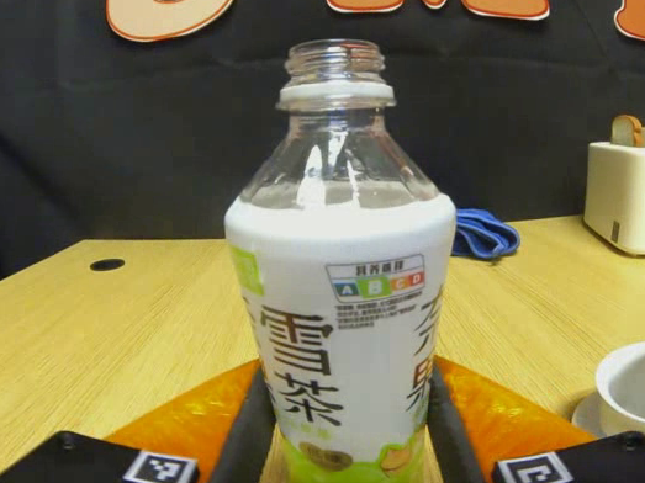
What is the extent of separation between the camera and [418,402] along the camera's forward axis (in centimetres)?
11.1

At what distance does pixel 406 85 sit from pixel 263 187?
1.587ft

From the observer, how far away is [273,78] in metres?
0.506

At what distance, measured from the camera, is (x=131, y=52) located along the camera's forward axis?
19.62 inches

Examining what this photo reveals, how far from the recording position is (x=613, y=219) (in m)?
0.442

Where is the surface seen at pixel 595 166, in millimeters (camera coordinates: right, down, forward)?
(424, -119, 498)

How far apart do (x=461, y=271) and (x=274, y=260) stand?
381 millimetres

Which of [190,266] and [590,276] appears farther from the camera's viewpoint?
[190,266]

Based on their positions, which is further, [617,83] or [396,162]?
[617,83]

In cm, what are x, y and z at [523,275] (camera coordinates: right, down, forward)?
(21.8, 4.8, 39.2)

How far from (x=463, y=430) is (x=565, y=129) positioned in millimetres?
599

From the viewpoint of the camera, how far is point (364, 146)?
3.57 inches

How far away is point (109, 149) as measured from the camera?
1.838 ft

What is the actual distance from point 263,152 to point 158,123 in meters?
0.176

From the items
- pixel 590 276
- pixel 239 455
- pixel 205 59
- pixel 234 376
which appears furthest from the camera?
pixel 205 59

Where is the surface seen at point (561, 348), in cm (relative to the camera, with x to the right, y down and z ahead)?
(18.0, 10.0, 25.4)

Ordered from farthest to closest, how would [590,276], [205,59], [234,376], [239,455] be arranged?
[205,59] → [590,276] → [234,376] → [239,455]

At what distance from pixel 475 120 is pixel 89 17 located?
2.176 ft

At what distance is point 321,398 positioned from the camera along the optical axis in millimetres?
102

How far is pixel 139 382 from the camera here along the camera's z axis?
0.254 m

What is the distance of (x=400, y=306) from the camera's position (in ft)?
0.295

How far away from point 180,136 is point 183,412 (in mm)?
529

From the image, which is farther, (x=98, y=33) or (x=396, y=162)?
(x=98, y=33)
